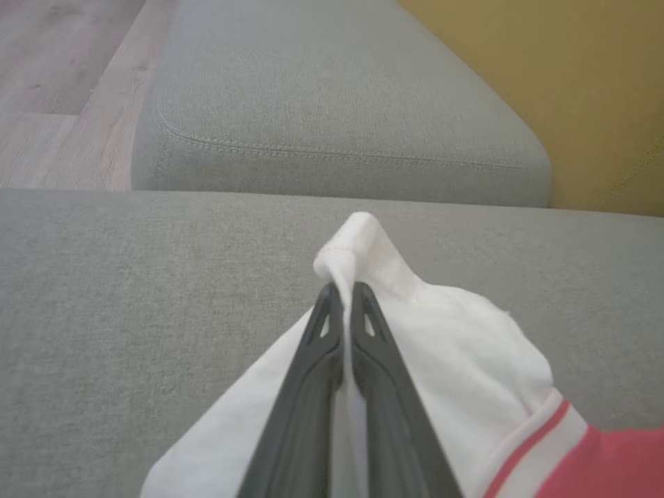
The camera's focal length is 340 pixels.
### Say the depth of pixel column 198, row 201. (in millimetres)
approximately 232 mm

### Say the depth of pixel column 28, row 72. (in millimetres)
approximately 994 mm

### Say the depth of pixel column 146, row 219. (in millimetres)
approximately 209 mm

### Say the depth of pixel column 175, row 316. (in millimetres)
approximately 162 mm

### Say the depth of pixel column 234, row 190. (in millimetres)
approximately 358 mm

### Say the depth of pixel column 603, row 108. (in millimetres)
approximately 454 mm

